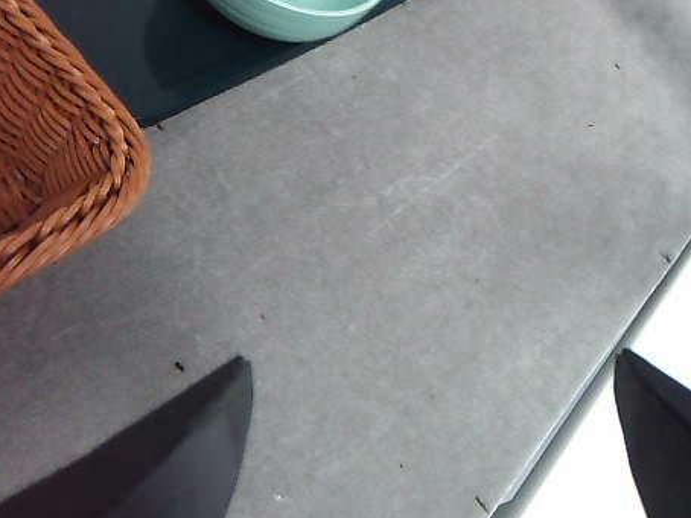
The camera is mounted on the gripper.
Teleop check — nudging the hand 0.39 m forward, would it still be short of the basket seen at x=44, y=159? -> no
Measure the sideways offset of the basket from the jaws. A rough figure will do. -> left by 0.17 m
